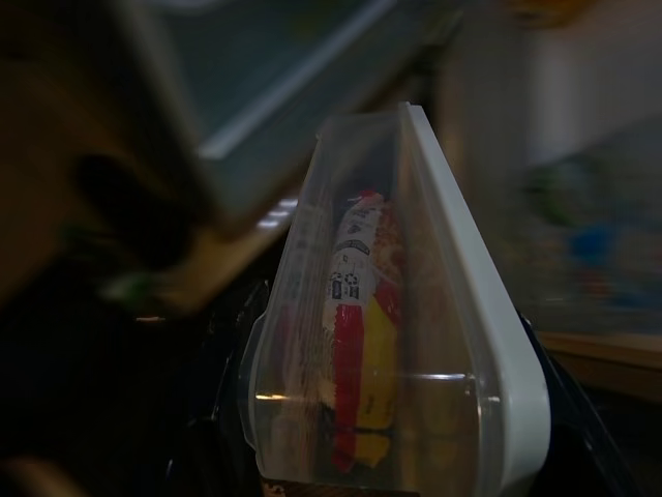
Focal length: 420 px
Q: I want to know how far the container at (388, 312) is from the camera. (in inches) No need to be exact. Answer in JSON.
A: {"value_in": 4}
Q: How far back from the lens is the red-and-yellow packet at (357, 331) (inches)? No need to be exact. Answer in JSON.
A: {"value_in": 4}
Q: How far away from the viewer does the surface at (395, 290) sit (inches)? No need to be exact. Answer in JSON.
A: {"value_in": 5}
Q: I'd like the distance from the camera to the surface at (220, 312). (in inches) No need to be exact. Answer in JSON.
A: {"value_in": 3}
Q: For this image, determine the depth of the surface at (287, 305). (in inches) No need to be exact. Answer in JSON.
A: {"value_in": 4}
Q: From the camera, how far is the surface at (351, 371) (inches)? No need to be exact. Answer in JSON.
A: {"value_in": 3}
